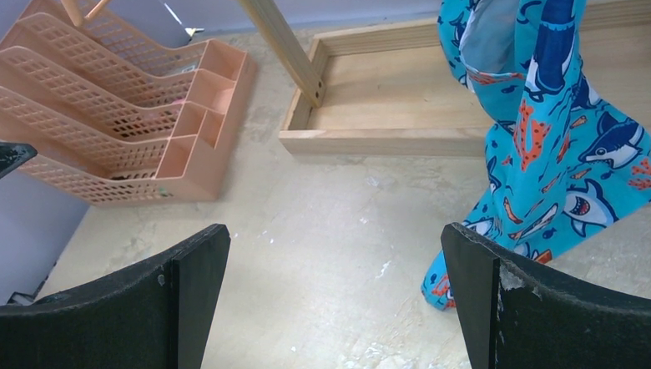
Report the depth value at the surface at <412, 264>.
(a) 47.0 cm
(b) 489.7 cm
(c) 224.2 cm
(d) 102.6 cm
(a)
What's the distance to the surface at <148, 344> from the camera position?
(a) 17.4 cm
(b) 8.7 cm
(b)
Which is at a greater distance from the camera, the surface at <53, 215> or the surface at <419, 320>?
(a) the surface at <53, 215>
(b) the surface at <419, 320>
(a)
